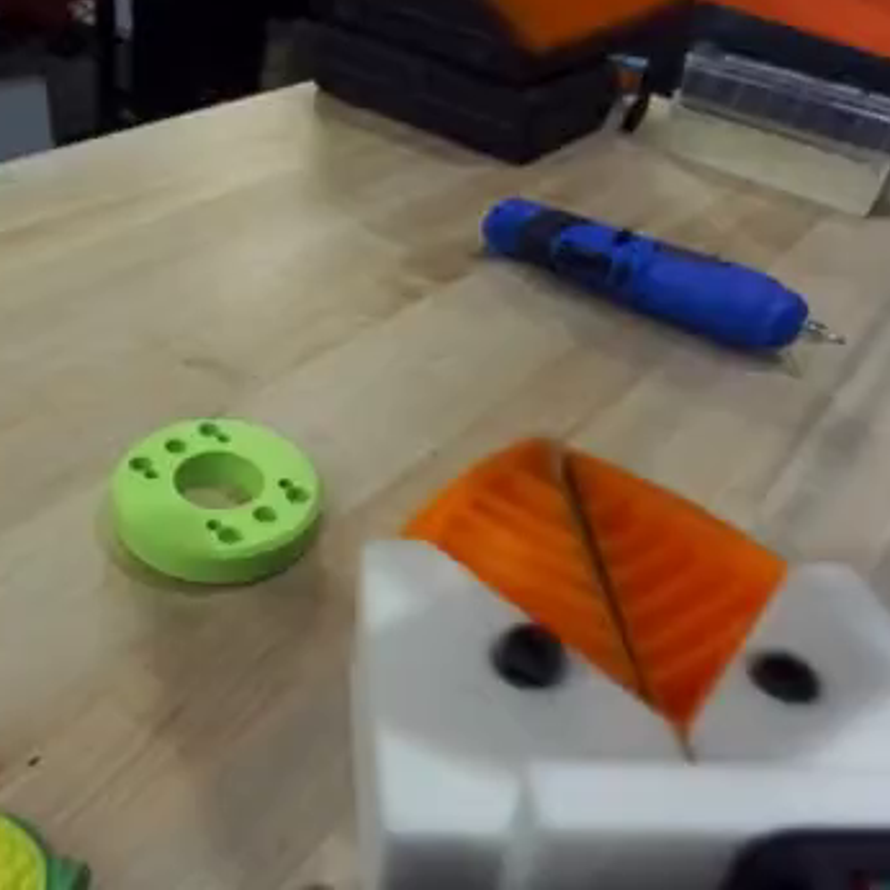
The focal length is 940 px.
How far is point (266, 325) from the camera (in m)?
0.543
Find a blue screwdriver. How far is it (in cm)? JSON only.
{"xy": [675, 284], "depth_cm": 56.9}
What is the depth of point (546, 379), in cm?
53.1
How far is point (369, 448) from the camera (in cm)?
46.2
